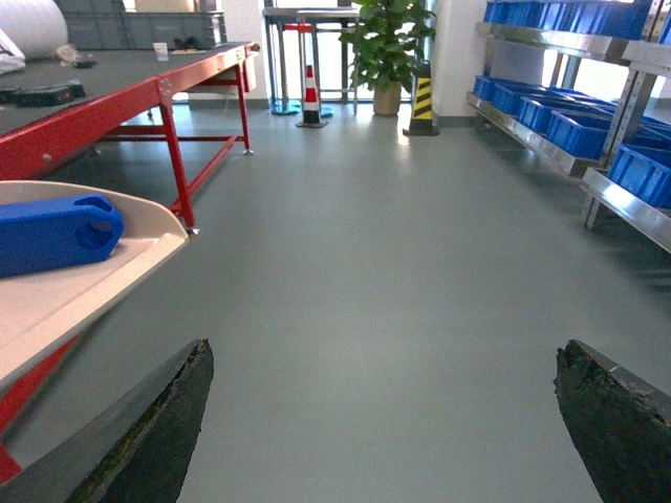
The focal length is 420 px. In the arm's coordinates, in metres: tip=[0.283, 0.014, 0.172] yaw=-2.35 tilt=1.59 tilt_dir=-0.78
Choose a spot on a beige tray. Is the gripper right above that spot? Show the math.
Beige tray: at (47, 306)
Spot straight below the gripper: below the image
Offset right in the image: about -0.210 m
Offset up in the image: about 0.146 m
Image right, in the arm's axes = (cos(yaw), sin(yaw)) = (cos(-2.35), sin(-2.35)) = (-0.703, -0.711)
Image up, in the arm's axes = (-sin(yaw), cos(yaw)) = (0.711, -0.703)
Move = offset right * image right + offset up * image up = -0.210 * (-0.703, -0.711) + 0.146 * (0.711, -0.703) = (0.251, 0.047) m
Target = tip + move = (0.283, 0.014) + (0.251, 0.047) = (0.534, 0.061) m
Distance to move = sqrt(0.251^2 + 0.047^2) = 0.255 m
Lined up (within 0.02 m)? 0.255 >= 0.02, so no
